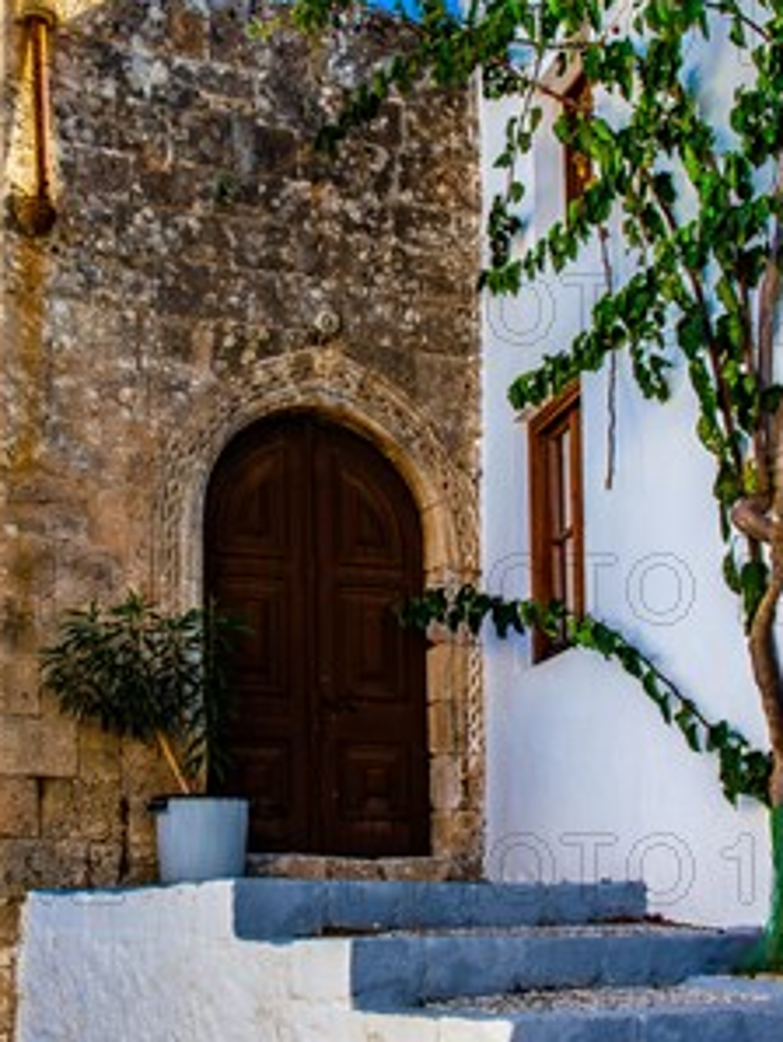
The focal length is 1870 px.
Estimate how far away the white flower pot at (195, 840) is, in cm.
640.6
